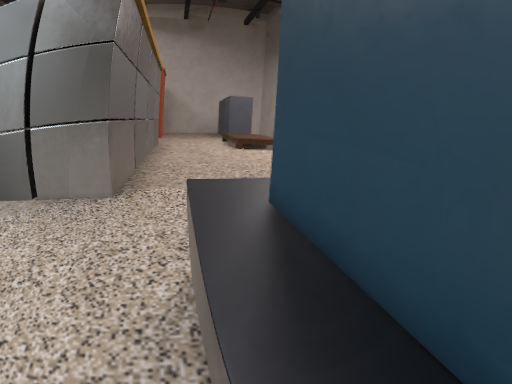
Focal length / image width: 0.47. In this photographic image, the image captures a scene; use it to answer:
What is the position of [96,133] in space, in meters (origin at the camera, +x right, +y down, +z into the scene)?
(-0.920, -0.337, 1.134)

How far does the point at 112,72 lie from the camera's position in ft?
3.569

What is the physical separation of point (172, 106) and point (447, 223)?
8.468 meters

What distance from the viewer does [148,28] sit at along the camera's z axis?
1798mm

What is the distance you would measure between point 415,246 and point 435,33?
167 mm

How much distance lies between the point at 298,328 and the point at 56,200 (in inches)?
63.07

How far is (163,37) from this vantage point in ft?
21.635

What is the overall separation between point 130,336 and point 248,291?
0.418m

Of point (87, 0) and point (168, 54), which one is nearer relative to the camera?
point (87, 0)

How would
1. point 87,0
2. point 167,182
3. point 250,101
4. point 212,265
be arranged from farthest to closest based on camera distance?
point 250,101 → point 167,182 → point 87,0 → point 212,265

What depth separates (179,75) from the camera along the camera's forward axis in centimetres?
721.8

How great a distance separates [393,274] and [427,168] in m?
0.095

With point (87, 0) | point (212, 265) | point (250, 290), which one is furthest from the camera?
point (87, 0)

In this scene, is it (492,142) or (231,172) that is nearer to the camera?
(492,142)

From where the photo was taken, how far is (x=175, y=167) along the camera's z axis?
7.166ft

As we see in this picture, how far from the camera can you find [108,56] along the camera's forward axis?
1.021m

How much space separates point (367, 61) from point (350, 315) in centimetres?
23.8

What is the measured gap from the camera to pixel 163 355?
0.391 metres

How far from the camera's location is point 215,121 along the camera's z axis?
8104mm

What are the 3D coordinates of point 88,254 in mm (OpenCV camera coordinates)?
(-604, 225, 692)

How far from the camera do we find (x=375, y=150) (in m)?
0.198

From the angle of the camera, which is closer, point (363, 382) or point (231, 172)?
point (363, 382)

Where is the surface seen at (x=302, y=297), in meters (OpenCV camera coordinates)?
(0.044, 0.099, 0.206)
